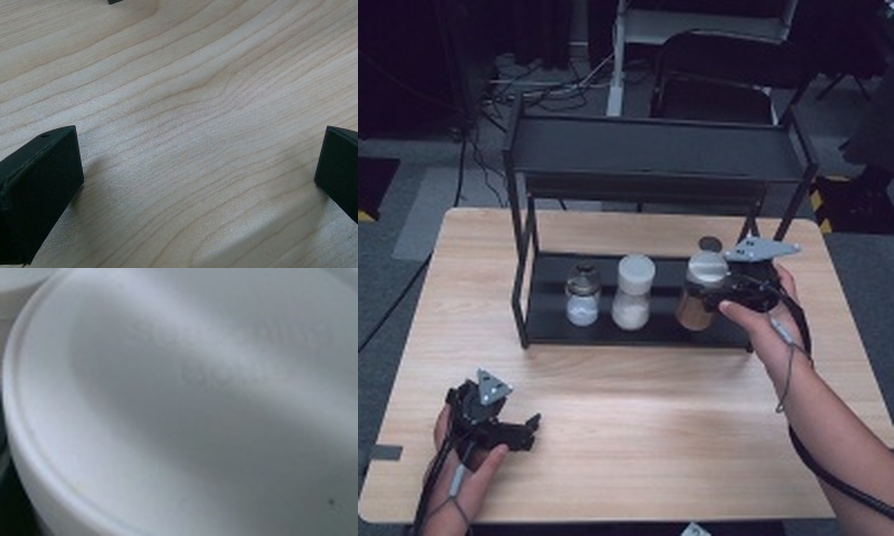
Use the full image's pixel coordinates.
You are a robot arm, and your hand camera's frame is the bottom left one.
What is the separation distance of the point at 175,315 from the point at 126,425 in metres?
0.018

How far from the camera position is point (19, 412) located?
6.3 centimetres

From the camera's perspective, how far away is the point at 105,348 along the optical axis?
0.068m

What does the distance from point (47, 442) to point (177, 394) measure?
0.62 inches

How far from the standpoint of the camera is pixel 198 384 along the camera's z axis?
0.065 m

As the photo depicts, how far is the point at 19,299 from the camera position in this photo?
0.461 feet

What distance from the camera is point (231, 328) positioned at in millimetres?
71

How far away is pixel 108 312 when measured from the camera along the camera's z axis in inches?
2.81

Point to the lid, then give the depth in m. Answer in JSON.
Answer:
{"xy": [233, 402], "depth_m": 0.064}

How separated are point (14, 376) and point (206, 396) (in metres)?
0.023

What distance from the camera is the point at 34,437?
0.061 m

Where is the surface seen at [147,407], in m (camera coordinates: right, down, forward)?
(-0.004, 0.001, 0.063)

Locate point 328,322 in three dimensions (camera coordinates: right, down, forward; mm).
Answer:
(19, -10, 73)

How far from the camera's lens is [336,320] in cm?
7.3
